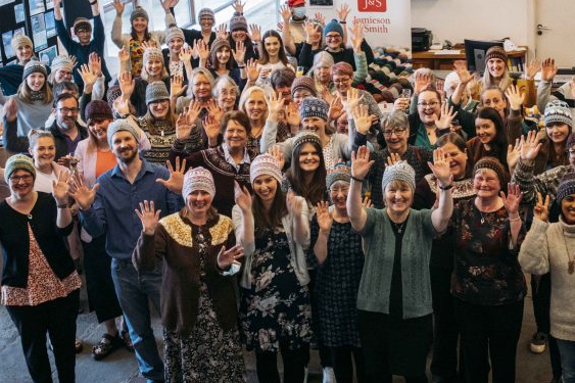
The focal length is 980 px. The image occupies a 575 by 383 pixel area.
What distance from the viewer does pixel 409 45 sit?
35.9 feet

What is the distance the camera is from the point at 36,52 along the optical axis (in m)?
11.5

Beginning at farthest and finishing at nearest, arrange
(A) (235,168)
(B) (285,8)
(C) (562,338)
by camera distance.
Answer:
(B) (285,8)
(A) (235,168)
(C) (562,338)

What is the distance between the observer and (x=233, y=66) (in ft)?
28.0

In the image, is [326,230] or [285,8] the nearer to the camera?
[326,230]

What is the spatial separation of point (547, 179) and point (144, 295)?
2297 mm

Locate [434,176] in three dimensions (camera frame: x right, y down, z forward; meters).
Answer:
(0.80, -0.08, 5.34)

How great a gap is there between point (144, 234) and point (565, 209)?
6.62ft

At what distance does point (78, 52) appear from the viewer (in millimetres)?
9076

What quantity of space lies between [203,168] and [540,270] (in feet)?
6.21

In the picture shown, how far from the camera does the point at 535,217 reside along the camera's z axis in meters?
4.73

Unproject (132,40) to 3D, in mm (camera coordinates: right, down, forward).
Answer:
(-1414, -1380, 8987)

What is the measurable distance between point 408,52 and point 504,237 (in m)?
6.37

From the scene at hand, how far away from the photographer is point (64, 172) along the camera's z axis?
17.5 ft

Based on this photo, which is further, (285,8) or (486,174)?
(285,8)

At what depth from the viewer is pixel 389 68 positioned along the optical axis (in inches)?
381

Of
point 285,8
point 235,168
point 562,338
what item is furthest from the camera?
point 285,8

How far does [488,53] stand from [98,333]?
10.9 ft

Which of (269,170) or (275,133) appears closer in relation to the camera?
(269,170)

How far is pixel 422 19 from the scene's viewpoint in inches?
468

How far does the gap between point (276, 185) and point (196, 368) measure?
1.02 meters

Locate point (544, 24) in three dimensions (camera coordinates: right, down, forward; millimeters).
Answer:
(3077, -2000, 11513)

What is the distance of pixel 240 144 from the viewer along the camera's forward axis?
18.7 ft
